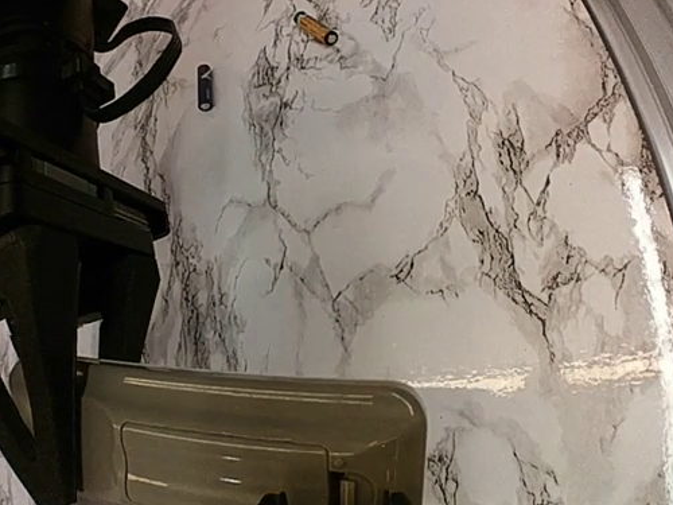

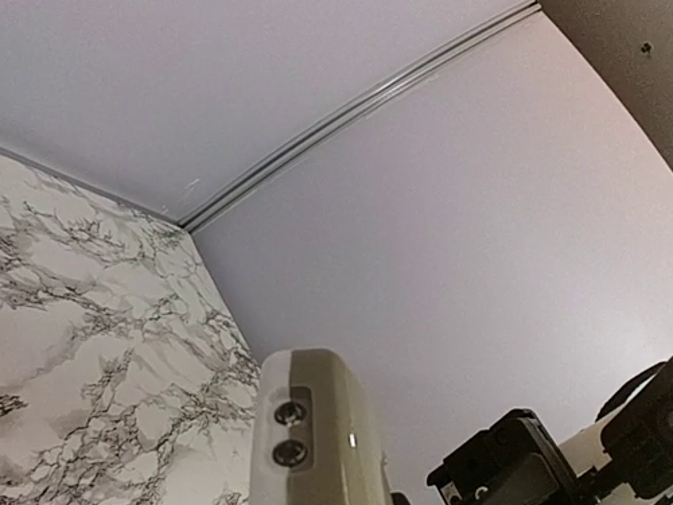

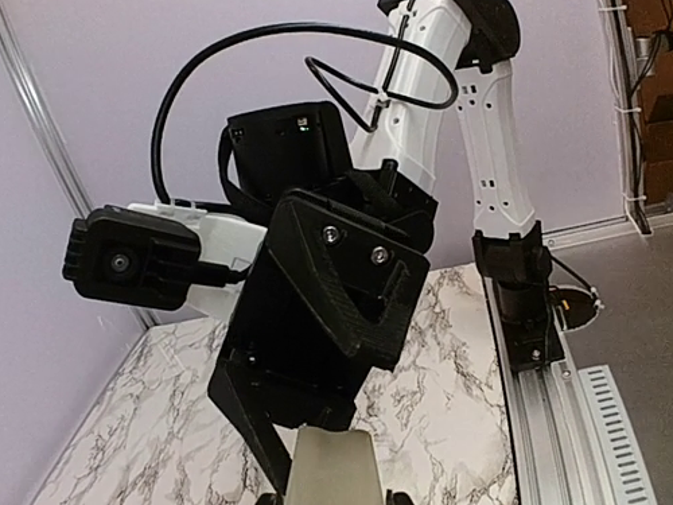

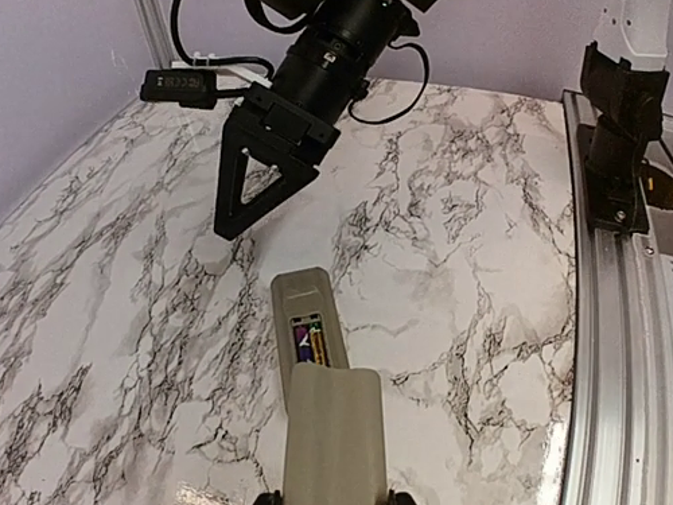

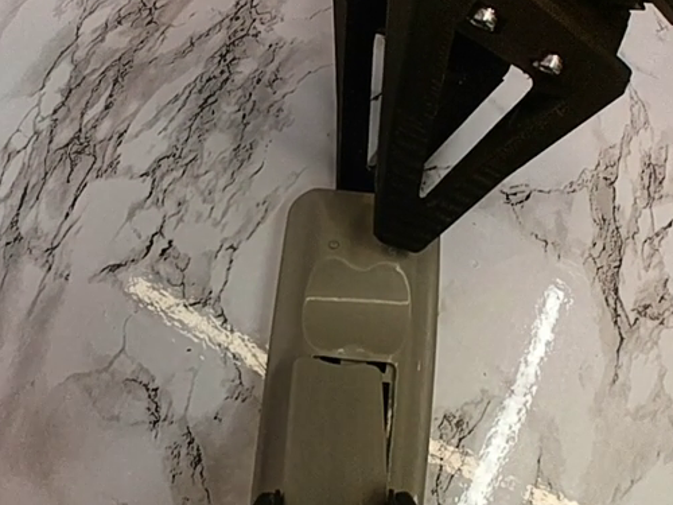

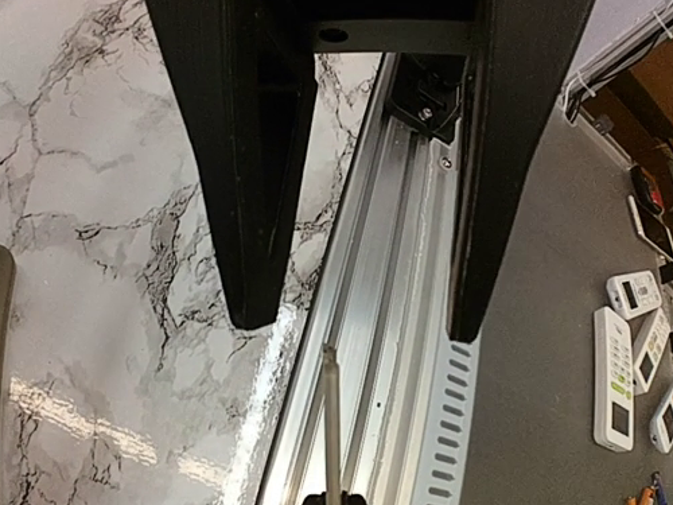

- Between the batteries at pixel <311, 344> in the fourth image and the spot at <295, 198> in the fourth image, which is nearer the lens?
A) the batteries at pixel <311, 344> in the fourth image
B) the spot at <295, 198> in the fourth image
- A)
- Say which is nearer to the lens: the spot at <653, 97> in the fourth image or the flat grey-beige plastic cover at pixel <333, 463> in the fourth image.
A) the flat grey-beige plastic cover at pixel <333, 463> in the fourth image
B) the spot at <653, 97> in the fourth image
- A)
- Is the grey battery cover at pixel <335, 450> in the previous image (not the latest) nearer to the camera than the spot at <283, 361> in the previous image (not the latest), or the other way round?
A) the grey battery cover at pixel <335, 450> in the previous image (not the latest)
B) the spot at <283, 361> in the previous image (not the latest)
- A)
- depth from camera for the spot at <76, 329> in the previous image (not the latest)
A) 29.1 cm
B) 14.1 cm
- B)
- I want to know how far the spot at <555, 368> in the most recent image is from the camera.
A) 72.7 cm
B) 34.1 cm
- B)
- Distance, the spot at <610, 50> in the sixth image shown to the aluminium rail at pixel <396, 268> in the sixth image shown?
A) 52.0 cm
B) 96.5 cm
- A)
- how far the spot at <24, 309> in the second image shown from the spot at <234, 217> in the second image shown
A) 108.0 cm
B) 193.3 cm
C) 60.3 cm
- C)
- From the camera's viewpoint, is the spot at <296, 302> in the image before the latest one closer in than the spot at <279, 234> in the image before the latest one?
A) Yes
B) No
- A)
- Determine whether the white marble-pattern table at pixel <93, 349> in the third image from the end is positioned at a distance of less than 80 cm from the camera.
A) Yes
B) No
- A)
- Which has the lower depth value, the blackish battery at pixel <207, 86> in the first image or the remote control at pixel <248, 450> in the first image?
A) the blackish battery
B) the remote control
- B)
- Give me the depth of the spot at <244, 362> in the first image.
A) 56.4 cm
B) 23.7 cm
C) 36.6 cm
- B)
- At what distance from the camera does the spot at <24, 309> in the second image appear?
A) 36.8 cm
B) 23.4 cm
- A)
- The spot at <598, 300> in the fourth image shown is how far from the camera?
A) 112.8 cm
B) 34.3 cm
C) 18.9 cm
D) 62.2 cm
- B)
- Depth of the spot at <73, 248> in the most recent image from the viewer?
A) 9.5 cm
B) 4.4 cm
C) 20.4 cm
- C)
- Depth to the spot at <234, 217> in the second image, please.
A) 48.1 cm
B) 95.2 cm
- B)
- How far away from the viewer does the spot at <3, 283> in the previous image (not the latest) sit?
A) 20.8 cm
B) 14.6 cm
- B)
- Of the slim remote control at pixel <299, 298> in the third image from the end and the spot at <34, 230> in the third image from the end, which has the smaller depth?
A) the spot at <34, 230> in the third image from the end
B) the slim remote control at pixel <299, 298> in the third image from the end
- B)
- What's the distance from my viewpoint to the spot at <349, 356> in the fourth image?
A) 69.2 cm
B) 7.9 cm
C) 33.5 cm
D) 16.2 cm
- C)
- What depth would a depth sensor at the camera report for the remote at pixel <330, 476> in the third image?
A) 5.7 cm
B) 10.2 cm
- B)
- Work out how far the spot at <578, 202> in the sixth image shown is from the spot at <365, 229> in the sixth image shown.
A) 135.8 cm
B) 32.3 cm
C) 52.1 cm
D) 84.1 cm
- B)
